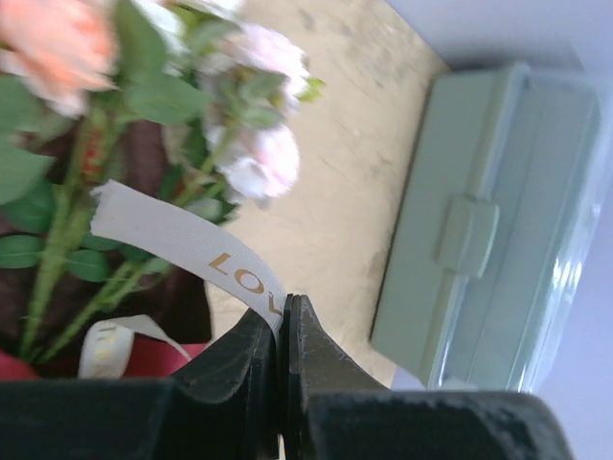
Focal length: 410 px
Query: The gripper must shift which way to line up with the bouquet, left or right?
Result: Left
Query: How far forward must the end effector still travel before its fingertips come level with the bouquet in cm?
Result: About 8 cm
